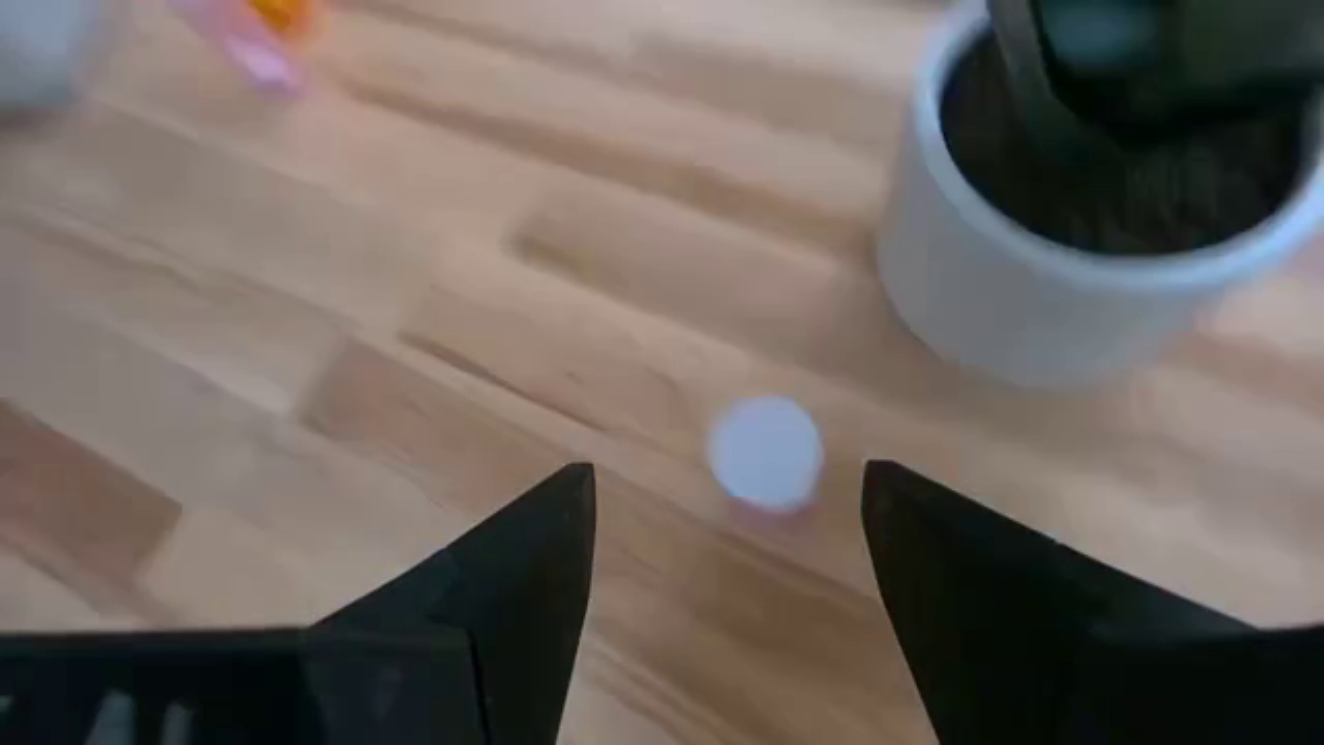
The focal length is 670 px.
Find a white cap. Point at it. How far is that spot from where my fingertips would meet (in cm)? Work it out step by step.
Where the fingertips would meet: at (739, 488), depth ≈ 10.9 cm
White cap: at (764, 454), depth ≈ 22.0 cm
Forward = object depth − fingertip depth = 22.0 − 10.9 = 11.1 cm
Right of the fingertips ≈ 1.9 cm
Down from the fingertips ≈ 0.8 cm
Distance = √(forward² + right² + down²) = √(11.1² + 1.9² + 0.8²) = 11.3 cm
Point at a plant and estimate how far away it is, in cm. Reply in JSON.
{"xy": [1097, 249], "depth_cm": 15.4}
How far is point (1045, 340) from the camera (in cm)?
18.2
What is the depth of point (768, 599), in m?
0.205
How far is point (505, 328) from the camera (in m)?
0.250
